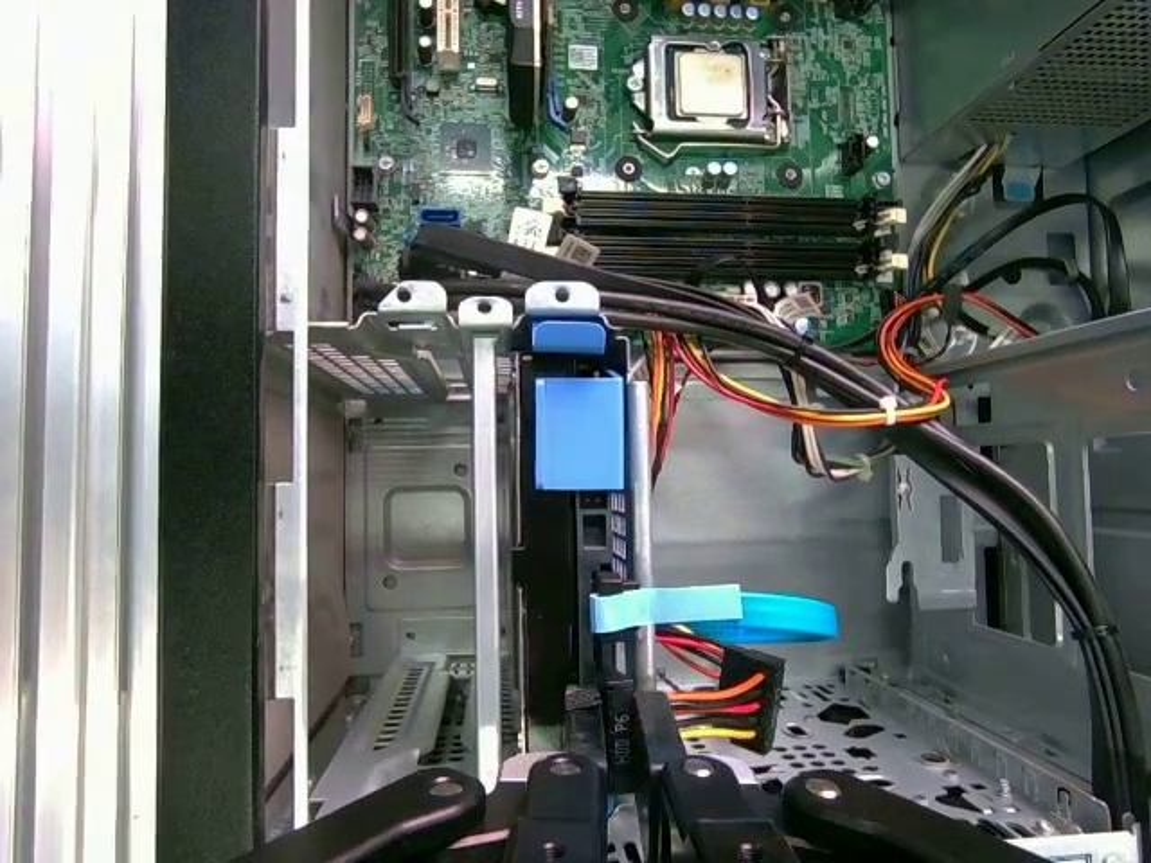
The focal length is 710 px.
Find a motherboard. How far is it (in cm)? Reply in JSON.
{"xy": [702, 139], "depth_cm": 32.0}
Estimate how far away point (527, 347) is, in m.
0.171
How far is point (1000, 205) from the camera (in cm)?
34.5
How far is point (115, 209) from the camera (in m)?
0.311
